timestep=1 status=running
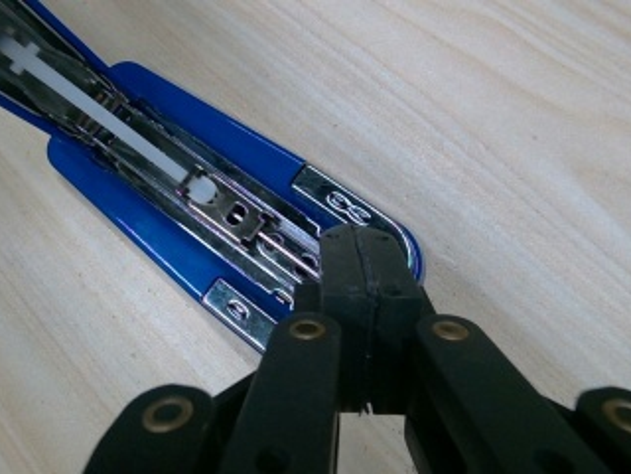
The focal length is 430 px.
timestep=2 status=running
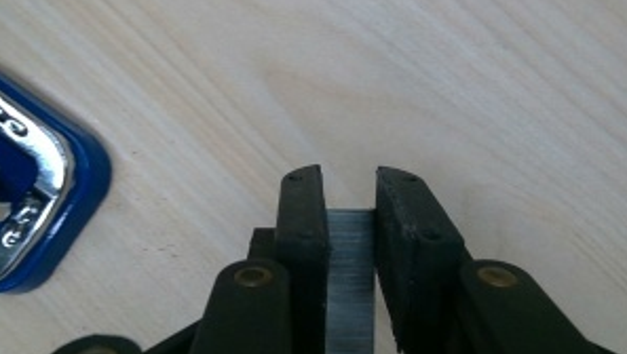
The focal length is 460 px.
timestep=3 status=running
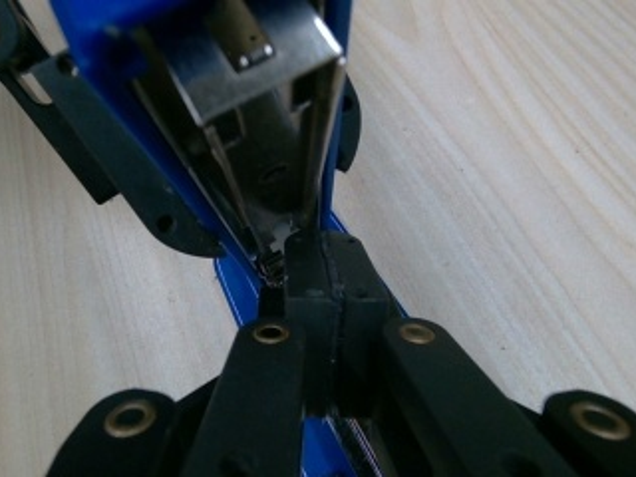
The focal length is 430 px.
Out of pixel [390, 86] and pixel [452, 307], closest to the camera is pixel [452, 307].
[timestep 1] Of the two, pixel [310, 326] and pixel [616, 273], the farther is pixel [616, 273].
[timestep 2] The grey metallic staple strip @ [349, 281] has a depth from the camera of 96 mm.
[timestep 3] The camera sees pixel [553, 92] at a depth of 186 mm.
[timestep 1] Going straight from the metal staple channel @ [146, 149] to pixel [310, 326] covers 94 mm.
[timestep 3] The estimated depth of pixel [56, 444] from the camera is 145 mm.
